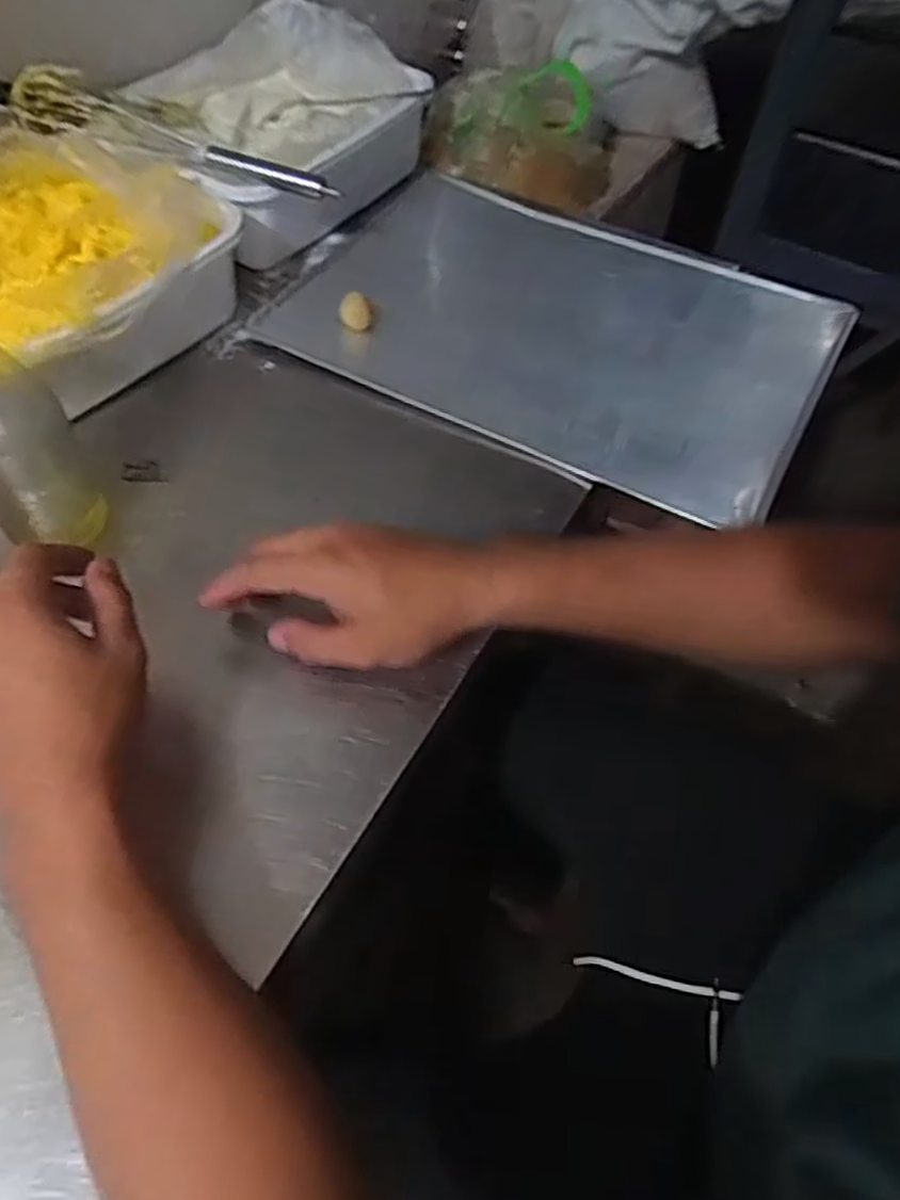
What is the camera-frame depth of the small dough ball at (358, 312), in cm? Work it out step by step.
Edges: (356, 291), (356, 333)
Real size across the line of sight ≈ 3.6 cm
Size in pixels = 333 − 291 = 42 px
Focal length ≈ 770 px
Distance = focal length × real size / size in pixels = 770 × 3.6 / 42 = 66.0 cm
